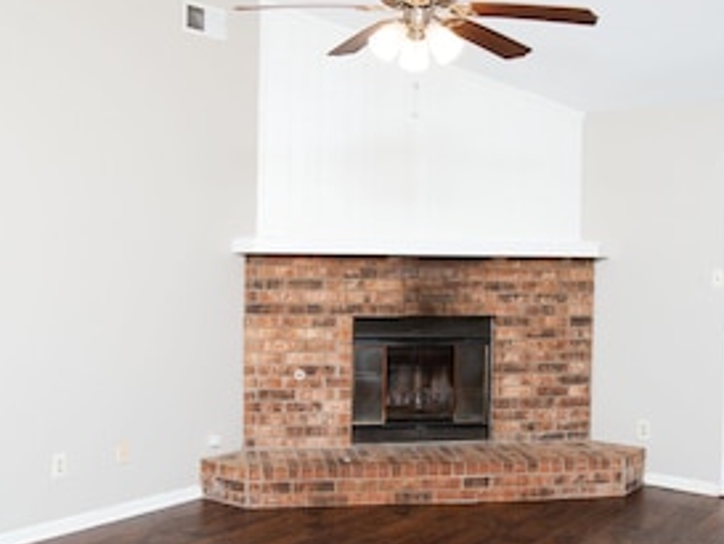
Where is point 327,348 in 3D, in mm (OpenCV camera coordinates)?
(-196, 461, 5495)

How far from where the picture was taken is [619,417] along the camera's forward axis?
575 cm

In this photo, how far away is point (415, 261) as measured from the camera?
18.4 feet

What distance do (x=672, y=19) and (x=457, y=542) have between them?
9.35 feet

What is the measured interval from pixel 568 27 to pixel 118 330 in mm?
2867

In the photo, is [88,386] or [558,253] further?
[558,253]

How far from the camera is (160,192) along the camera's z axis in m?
4.96

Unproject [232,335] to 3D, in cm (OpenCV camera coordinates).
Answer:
(-75, 37, 538)

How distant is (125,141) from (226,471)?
1851 millimetres

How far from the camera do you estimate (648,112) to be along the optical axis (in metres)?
5.63

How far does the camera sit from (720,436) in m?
5.36

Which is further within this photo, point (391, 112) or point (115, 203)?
point (391, 112)

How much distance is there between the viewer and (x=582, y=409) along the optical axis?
230 inches

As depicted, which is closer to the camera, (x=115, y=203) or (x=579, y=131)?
(x=115, y=203)

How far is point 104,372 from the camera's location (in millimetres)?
4744

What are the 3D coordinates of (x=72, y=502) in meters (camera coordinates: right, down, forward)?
(-1.42, 1.14, 4.63)

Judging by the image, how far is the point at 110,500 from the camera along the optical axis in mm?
4804

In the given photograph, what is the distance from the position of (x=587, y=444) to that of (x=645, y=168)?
70.0 inches

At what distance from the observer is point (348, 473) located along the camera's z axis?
5.11 metres

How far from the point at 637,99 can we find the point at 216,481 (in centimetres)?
338

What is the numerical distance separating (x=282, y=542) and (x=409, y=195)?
7.43ft
